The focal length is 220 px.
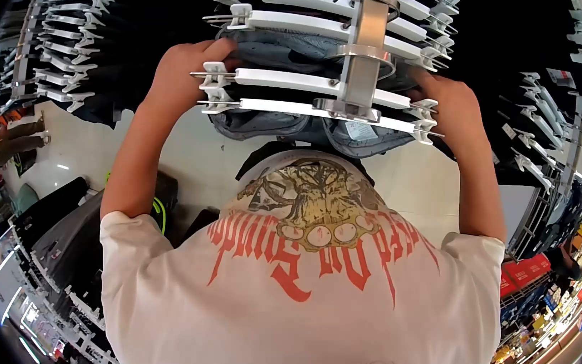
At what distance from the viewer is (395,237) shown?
0.23 meters

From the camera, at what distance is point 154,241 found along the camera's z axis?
0.26 m

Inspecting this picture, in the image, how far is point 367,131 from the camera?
1.215 ft

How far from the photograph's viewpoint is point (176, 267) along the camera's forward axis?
198mm

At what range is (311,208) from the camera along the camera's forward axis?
0.921 feet

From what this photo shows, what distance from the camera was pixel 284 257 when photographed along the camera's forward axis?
0.651 ft

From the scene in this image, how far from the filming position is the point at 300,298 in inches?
6.14

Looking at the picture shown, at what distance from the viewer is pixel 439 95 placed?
8.42 inches

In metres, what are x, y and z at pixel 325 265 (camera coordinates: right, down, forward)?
(0.032, 0.079, 0.194)

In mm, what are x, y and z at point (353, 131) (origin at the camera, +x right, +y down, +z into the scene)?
(115, -93, 388)

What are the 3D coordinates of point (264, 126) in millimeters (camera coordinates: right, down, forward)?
(-49, -101, 387)

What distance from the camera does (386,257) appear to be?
0.650 feet
